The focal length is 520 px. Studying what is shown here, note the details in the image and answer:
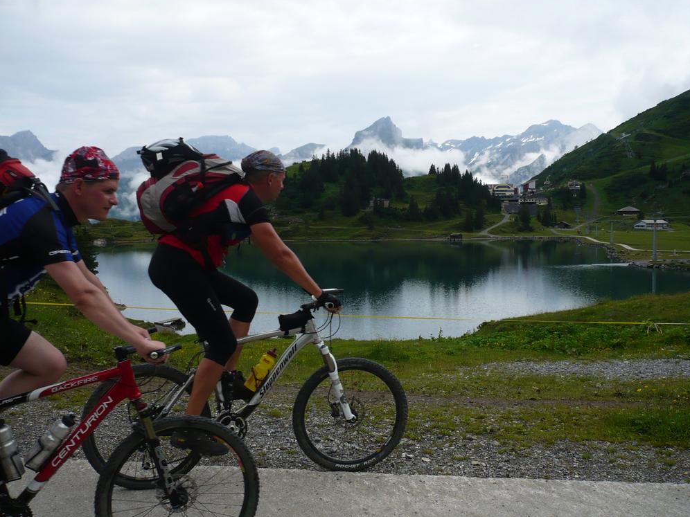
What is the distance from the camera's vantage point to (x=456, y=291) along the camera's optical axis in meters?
64.3

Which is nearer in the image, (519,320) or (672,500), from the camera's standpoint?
(672,500)

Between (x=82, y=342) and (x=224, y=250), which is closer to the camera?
(x=224, y=250)

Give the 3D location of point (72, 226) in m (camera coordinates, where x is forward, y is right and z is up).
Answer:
(3.52, -1.83, 0.21)

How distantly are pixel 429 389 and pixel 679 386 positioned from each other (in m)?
5.13

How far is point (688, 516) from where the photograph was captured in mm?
3884

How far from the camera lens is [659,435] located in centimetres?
617

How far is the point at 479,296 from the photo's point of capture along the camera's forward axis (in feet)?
199

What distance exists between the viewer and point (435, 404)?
8737mm

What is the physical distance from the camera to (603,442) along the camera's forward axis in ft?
19.7

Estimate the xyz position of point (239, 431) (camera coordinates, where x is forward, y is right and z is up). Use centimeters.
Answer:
(464, -94, -153)

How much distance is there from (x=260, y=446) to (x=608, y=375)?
1162 cm

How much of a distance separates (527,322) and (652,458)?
76.8ft

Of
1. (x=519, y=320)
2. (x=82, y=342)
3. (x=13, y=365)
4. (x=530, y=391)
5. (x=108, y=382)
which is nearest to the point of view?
(x=13, y=365)

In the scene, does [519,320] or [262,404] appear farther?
[519,320]

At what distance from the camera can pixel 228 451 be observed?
3.38 metres

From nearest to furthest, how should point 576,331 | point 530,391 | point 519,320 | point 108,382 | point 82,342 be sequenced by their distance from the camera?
point 108,382, point 530,391, point 82,342, point 576,331, point 519,320

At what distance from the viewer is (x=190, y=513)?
11.5 feet

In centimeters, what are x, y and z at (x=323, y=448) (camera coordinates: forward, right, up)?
(497, -21, -180)

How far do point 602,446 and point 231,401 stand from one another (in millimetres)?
4161

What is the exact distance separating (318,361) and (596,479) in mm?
10870

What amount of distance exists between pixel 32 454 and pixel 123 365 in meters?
0.76

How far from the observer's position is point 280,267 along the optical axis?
4291mm
